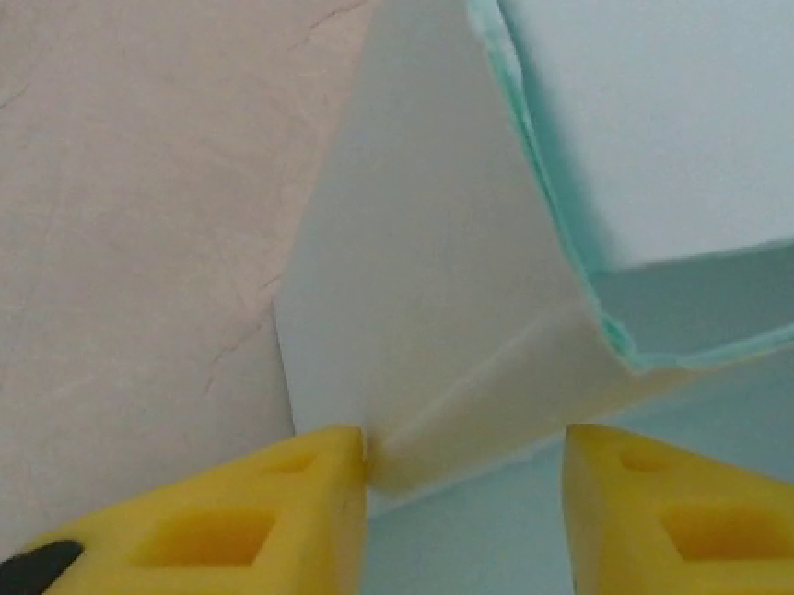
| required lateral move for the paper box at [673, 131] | Right. |
